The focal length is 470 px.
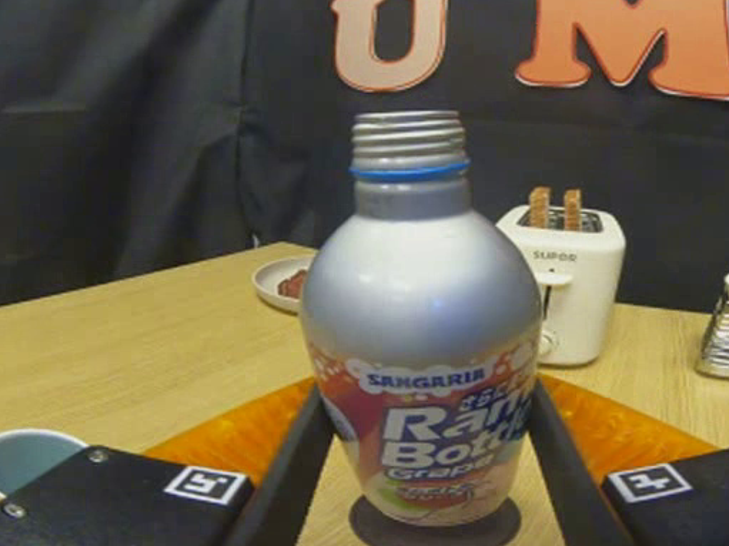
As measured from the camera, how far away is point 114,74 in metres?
0.785

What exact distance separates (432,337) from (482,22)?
79.2 cm

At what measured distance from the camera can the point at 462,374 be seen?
0.104 m

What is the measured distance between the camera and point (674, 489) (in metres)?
0.068

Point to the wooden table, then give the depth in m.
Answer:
(106, 352), 0.471 m

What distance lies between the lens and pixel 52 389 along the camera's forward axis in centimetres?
37.1

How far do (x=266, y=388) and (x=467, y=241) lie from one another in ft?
1.239

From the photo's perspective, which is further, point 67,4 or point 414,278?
point 67,4

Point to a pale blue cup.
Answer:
(23,461)

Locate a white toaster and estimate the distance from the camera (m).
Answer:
(574, 282), 0.420 m

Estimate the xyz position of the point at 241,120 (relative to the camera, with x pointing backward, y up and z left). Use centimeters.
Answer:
(-103.9, 40.9, 30.4)

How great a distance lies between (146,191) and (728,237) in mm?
1104

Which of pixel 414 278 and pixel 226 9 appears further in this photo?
pixel 226 9

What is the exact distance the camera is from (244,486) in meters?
0.086

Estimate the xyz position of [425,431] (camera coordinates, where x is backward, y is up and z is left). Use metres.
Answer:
(-0.114, -0.047, -0.015)

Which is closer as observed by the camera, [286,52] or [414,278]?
[414,278]

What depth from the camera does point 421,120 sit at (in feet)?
0.329

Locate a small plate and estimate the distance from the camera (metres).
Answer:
(280, 271), 0.743 metres

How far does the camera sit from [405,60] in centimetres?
79.8

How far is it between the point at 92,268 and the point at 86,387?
1.876 feet

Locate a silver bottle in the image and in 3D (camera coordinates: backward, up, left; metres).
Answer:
(418, 304), at (-0.101, -0.008, -0.012)

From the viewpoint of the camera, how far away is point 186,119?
3.090 feet
